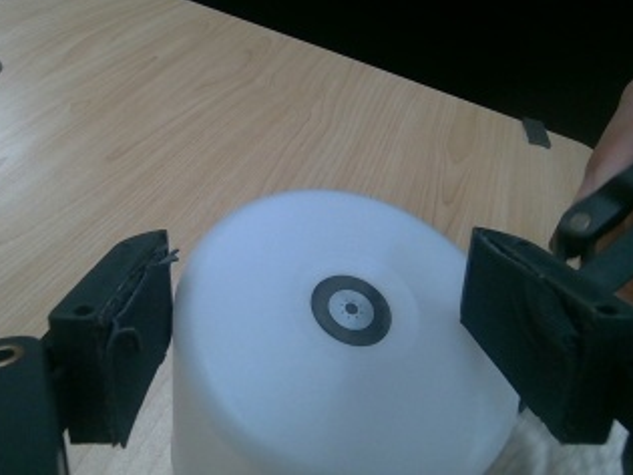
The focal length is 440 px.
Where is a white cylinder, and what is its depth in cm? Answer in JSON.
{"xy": [338, 379], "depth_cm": 8.2}
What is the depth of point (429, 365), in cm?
8.7
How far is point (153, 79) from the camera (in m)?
0.37
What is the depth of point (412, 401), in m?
0.08
